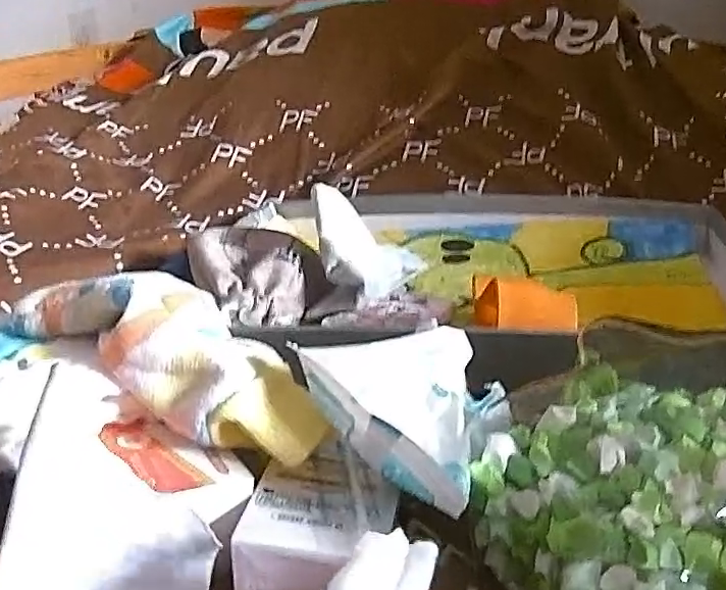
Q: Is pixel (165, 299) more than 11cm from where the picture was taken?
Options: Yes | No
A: Yes
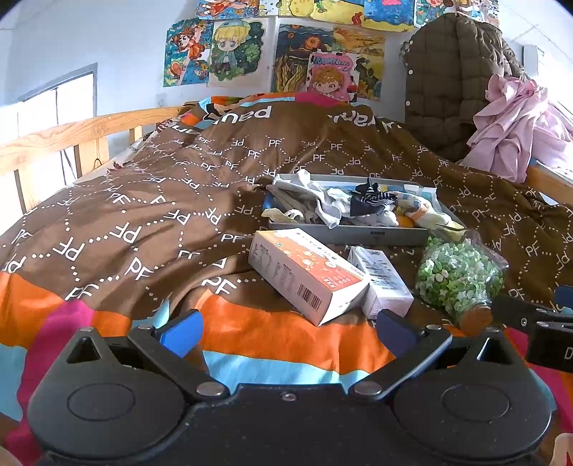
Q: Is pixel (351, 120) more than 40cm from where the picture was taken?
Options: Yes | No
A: Yes
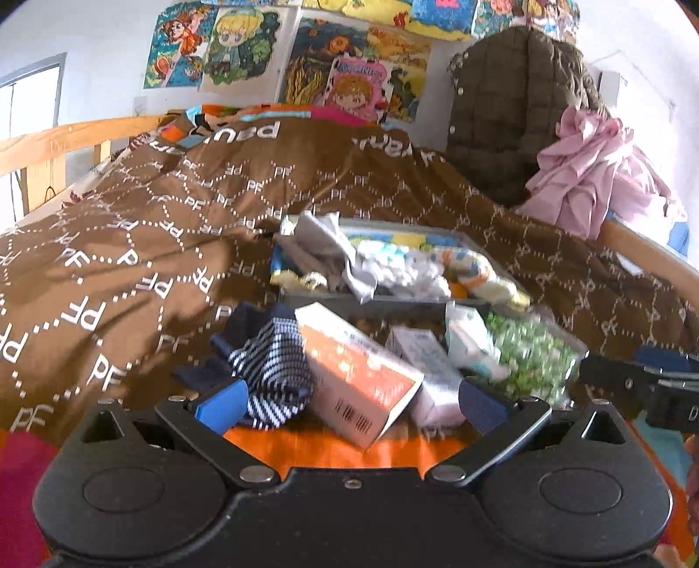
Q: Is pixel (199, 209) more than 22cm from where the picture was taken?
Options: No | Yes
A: Yes
